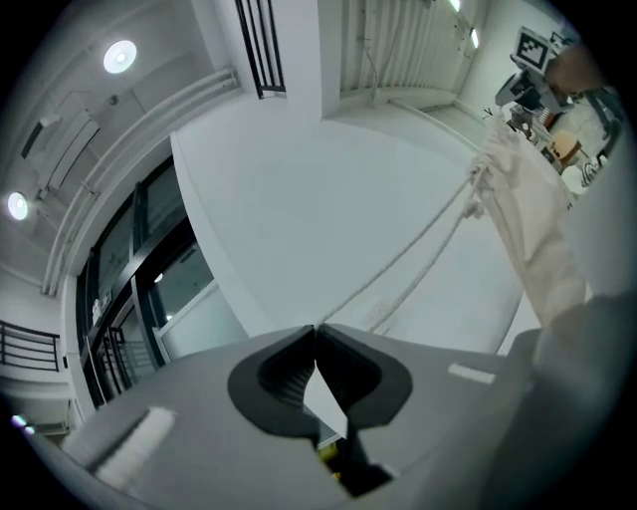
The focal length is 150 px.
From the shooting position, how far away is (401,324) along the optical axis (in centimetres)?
45.7

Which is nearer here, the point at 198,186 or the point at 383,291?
the point at 383,291

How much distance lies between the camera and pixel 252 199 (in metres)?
0.691

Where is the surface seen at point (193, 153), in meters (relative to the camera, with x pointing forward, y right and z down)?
(0.993, -1.100, -0.884)

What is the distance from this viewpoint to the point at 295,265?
555mm

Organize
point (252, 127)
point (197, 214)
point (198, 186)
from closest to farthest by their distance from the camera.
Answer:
point (197, 214) < point (198, 186) < point (252, 127)

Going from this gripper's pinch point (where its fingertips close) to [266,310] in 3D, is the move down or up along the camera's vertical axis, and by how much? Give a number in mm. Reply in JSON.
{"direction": "down", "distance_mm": 153}

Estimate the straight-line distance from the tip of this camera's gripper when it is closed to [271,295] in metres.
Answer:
0.450

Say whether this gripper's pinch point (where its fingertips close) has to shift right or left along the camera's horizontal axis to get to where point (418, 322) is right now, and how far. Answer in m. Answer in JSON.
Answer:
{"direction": "right", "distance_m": 0.367}

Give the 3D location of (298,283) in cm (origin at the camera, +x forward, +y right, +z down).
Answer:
(53.0, -6.1, 11.5)

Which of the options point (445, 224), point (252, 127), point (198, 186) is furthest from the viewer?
point (252, 127)

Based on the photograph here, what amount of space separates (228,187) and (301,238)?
549 mm

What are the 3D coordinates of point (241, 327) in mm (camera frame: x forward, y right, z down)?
(785, -438, 451)

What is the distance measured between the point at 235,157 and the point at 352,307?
113.0 centimetres

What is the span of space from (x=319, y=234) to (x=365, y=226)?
0.195 m

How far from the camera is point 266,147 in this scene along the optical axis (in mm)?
871

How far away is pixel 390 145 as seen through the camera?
2.734ft

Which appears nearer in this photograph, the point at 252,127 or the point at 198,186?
the point at 198,186

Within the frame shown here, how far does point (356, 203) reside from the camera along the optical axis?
0.649 m

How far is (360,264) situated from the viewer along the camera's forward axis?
0.545 meters

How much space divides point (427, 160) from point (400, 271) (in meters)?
0.845

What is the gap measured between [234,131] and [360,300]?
5.387ft

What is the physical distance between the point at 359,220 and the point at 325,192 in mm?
211

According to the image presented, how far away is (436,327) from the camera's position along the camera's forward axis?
437 millimetres

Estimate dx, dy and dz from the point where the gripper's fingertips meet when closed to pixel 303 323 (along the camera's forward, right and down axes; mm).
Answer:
(368, -49, 190)

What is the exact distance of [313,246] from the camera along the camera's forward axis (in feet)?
1.902

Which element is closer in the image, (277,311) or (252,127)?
(277,311)
